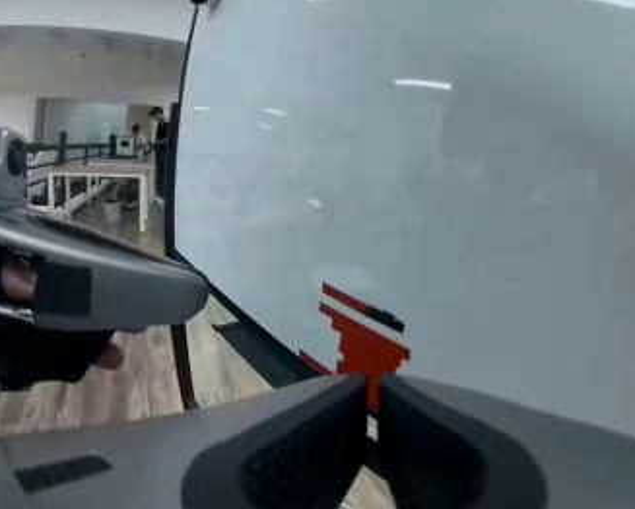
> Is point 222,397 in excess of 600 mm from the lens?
yes
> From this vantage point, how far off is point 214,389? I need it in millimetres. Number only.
1426
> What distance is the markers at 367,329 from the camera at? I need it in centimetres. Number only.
25.7
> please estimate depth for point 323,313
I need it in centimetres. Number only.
29.8
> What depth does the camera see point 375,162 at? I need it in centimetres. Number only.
22.4
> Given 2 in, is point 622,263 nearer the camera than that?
no
